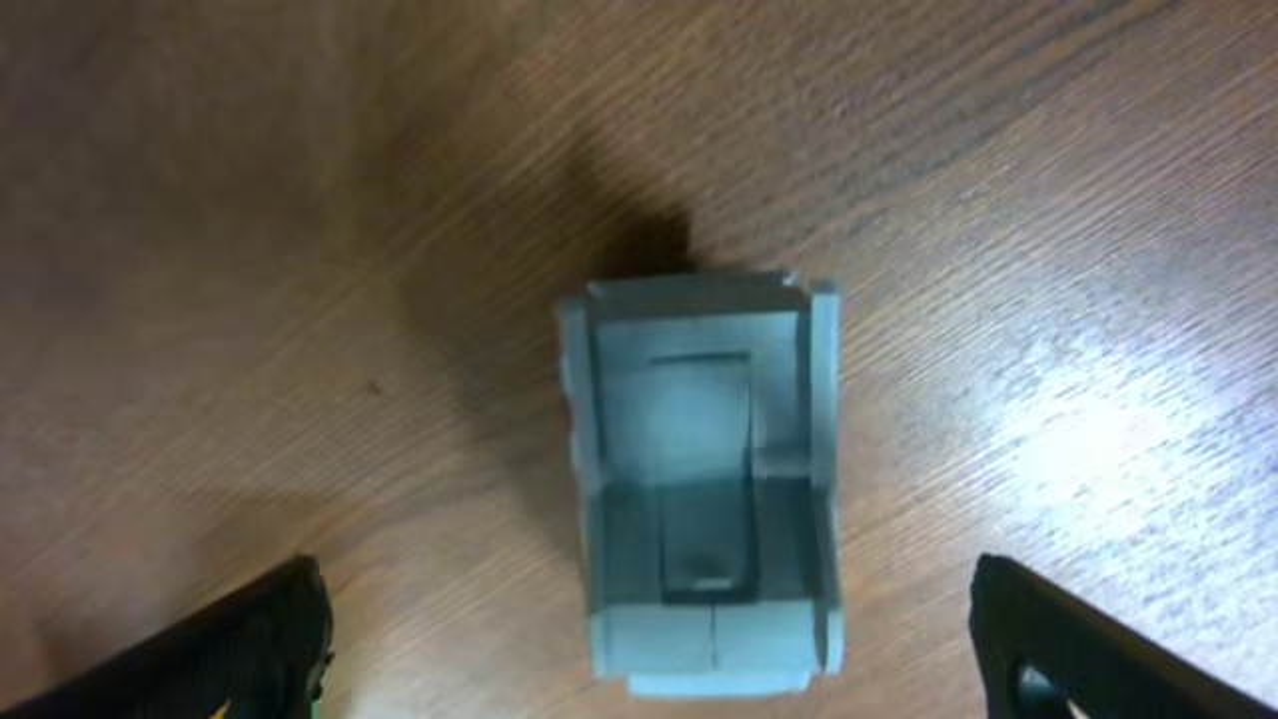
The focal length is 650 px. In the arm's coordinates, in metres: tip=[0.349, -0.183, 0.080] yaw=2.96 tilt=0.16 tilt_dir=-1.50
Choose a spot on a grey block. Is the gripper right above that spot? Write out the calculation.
Grey block: at (699, 366)
Going straight down, the gripper lands at: (638, 515)
Error right in the image ~ 0.010 m
Error up in the image ~ 0.027 m
Image right, in the arm's axes = (cos(yaw), sin(yaw)) = (cos(2.96), sin(2.96)) = (-0.984, 0.181)
Image up, in the arm's axes = (-sin(yaw), cos(yaw)) = (-0.181, -0.984)
Move = error right * image right + error up * image up = 0.010 * (-0.984, 0.181) + 0.027 * (-0.181, -0.984) = (-0.015, -0.025) m
New position = tip + move = (0.349, -0.183) + (-0.015, -0.025) = (0.334, -0.208) m
Length of the move = sqrt((-0.015)**2 + (-0.025)**2) = 0.029 m
Lined up (within 0.02 m)? 0.029 >= 0.02, so no
